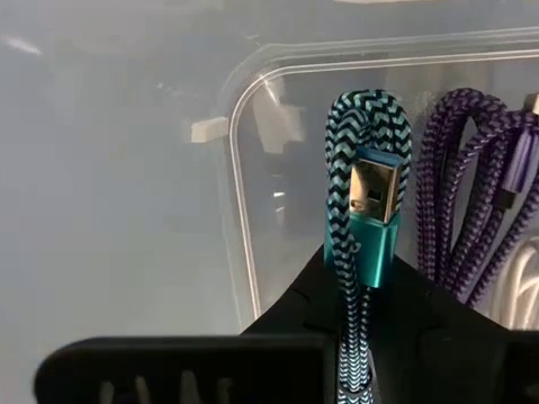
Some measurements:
the metal connector @ (376, 177) width estimate = 1.0 cm
